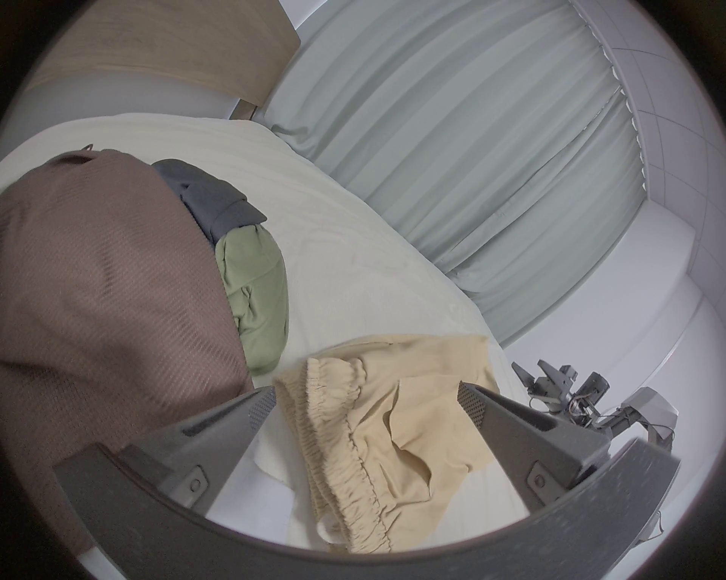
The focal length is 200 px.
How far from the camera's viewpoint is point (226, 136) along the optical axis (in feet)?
1.210

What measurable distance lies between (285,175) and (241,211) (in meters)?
0.373

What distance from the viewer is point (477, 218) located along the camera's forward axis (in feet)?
3.630

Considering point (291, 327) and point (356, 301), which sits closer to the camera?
point (291, 327)

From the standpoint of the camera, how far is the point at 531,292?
1428 millimetres

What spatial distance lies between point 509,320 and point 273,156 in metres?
2.154

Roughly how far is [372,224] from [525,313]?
179.9 centimetres

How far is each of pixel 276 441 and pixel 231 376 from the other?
60 mm

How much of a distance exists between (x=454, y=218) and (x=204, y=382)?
4.339 feet

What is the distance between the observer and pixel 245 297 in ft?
0.446

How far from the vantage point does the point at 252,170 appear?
1.129ft

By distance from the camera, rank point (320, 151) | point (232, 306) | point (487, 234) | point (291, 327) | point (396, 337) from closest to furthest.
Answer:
point (232, 306) < point (291, 327) < point (396, 337) < point (320, 151) < point (487, 234)

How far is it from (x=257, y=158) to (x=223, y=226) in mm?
418

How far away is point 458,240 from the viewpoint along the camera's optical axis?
46.70 inches

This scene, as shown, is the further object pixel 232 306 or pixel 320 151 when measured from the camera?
pixel 320 151

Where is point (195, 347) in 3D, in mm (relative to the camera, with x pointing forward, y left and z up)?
(89, 96, -33)

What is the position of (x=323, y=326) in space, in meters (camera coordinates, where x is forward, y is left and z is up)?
(0.220, 0.045, -0.041)

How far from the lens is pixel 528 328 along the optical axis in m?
1.644

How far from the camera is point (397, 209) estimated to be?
1065 mm

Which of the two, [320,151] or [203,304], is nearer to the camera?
[203,304]

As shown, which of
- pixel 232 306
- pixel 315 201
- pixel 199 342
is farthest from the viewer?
pixel 315 201

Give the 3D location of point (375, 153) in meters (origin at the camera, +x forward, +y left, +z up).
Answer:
(0.867, -0.062, 0.693)

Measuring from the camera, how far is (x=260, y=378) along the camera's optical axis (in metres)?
0.137
